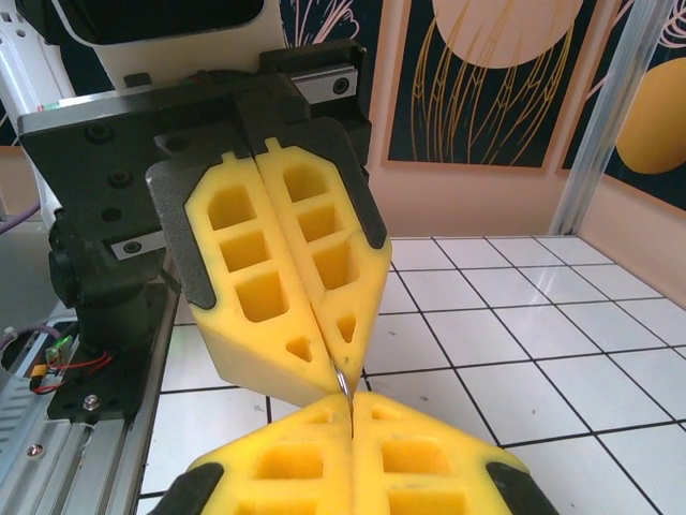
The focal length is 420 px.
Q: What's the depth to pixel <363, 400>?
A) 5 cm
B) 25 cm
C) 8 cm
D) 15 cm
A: C
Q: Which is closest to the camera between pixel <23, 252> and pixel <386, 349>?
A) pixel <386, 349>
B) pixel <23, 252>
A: A
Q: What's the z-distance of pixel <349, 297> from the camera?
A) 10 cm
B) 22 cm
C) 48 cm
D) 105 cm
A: A
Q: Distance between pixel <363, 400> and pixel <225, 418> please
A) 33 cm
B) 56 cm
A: A
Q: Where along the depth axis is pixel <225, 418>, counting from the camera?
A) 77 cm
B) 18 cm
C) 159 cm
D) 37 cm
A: D
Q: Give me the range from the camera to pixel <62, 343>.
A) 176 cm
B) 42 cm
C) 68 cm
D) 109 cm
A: B
